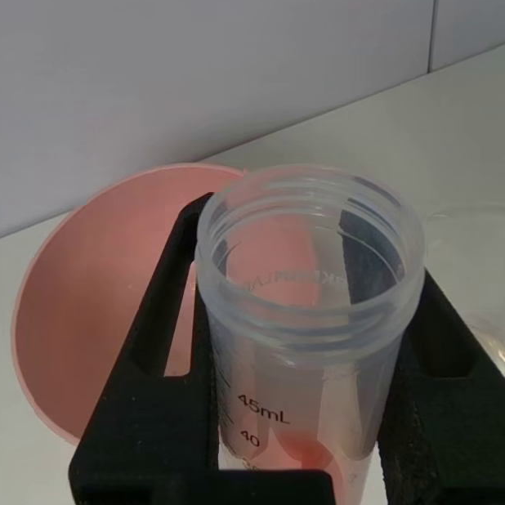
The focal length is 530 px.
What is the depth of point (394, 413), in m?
0.08
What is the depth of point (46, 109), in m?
0.31
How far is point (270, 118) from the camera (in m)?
0.37
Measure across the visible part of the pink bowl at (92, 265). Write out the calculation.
Physical size ≈ 13.4 cm
Edges: (26, 397), (168, 166)
Size in pixels = √((168 − 26)² + (397 − 166)²) = 271 px
